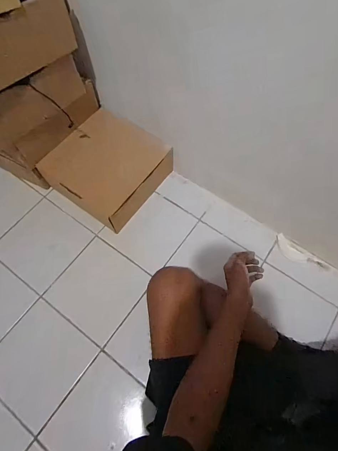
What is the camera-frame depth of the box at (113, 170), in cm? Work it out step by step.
Edges: (139, 128), (74, 203)
Actual size across the line of sight ≈ 27.3 cm
Apparent size = √((139 − 74)² + (203 − 128)²) = 99 px
Focal length ≈ 270 px
Depth = focal length × actual size / apparent size = 270 × 27.3 / 99 = 74.5 cm
